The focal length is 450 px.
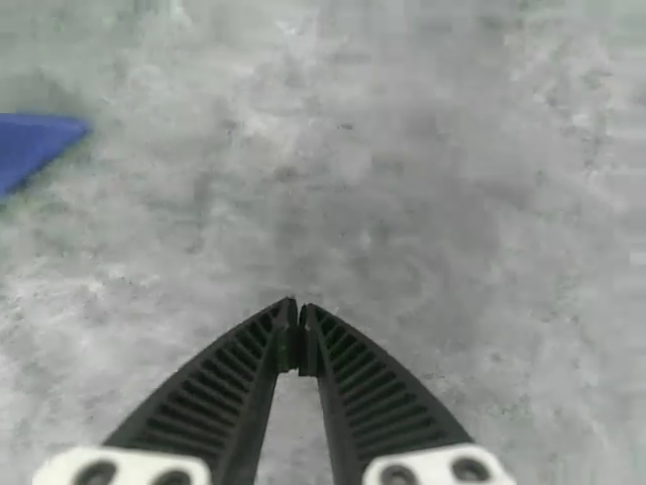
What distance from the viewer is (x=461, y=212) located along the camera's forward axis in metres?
0.140

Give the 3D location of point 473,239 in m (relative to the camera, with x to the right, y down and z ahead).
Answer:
(0.044, -0.001, 0.141)

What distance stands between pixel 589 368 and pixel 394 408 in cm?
8.7

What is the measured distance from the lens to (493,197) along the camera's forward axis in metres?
0.141

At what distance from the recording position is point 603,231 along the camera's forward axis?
14.4cm

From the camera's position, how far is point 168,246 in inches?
5.28

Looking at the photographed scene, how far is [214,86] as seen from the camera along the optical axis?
135 millimetres

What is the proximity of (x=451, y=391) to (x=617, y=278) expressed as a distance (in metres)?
0.064

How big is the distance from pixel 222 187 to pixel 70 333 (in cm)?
6.1

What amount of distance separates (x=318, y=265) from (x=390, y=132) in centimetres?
4.6

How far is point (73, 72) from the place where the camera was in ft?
0.434

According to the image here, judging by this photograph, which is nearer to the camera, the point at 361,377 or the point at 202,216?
the point at 361,377

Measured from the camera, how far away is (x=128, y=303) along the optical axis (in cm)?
13.3

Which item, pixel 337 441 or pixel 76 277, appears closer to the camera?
pixel 337 441

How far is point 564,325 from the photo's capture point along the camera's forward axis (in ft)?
0.470

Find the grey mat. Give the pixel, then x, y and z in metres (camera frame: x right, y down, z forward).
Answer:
[404,153], at (0.022, -0.027, 0.139)

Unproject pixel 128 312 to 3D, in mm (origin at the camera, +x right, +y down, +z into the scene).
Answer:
(-60, 20, 133)
